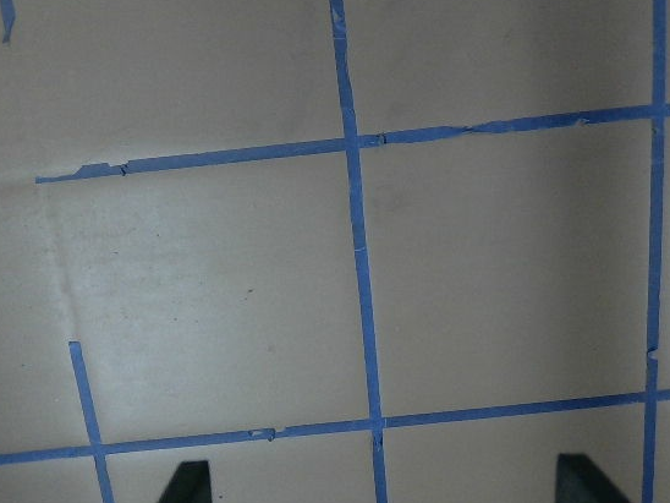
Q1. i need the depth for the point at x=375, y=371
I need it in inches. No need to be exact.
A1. 19

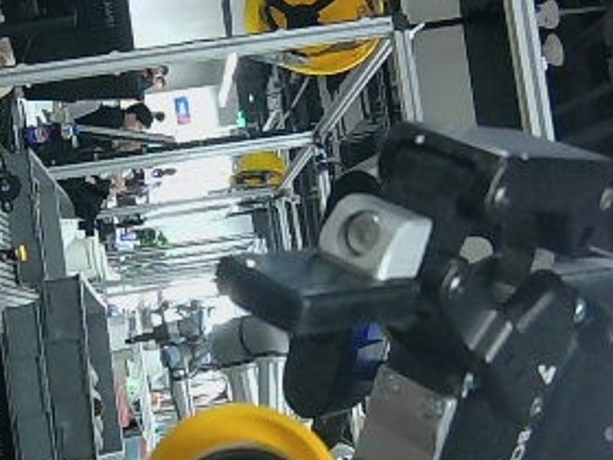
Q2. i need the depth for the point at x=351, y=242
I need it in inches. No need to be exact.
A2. 8

